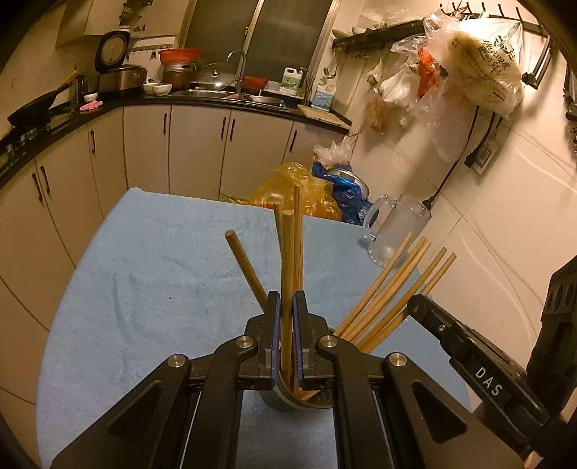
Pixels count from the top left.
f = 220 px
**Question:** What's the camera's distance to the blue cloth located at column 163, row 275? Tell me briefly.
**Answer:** Depth: 11.5 inches.

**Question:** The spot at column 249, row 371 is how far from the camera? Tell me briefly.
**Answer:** The spot at column 249, row 371 sits about 2.6 inches away.

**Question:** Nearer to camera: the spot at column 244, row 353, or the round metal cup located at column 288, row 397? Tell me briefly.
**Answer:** The spot at column 244, row 353 is nearer the lens.

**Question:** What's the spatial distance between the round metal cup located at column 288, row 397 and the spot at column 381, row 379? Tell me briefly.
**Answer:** It comes to 4.9 inches.

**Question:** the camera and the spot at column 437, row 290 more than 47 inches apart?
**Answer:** nope

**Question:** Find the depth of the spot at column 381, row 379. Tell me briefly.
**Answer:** The depth is 2.5 inches.

